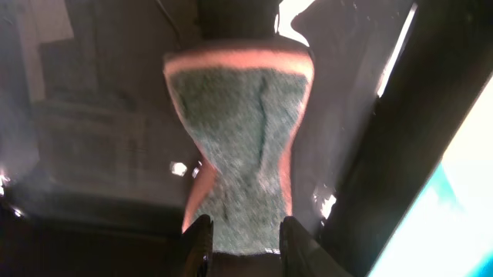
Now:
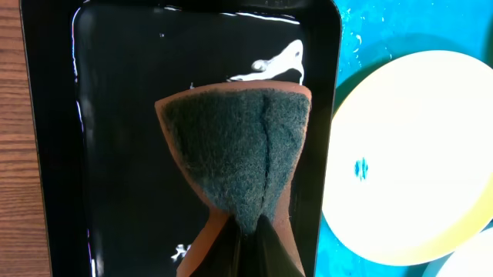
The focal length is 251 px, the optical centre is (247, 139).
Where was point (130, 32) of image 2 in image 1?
out of view
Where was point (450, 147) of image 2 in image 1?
out of view
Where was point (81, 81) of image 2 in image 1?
out of view
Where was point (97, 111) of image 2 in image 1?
out of view
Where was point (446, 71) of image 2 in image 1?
out of view
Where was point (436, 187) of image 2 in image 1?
out of view
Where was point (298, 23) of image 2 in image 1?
out of view
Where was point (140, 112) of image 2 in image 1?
out of view
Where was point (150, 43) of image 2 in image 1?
out of view
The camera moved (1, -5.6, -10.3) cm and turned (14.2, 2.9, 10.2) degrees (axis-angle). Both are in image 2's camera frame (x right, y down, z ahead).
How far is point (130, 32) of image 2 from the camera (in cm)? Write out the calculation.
In image 1: out of view, so can't triangulate
Depth by eye: about 17.9 cm
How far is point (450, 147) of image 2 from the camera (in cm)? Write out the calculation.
In image 1: out of view, so can't triangulate
Depth by eye: about 22.7 cm
